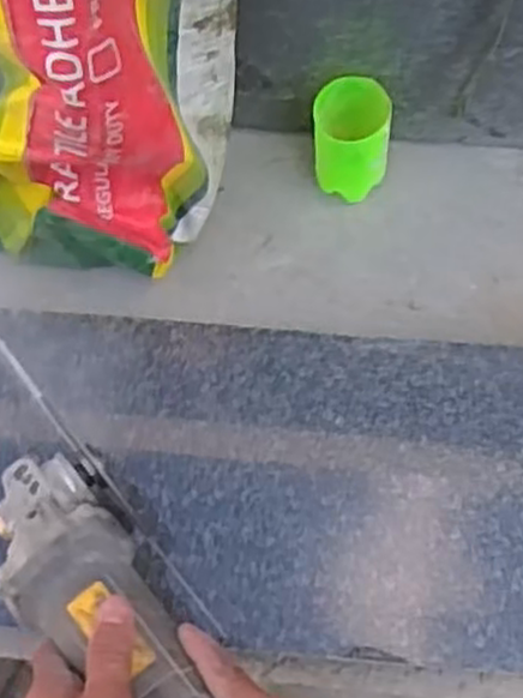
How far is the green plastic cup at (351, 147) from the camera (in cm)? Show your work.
Endpoints: (351, 75), (351, 203)
Real size ≈ 9.9 cm
Size in pixels = 203 - 75 = 128 px
Focal length ≈ 890 px
Distance = focal length * real size / size in pixels = 890 * 9.9 / 128 = 68.8 cm
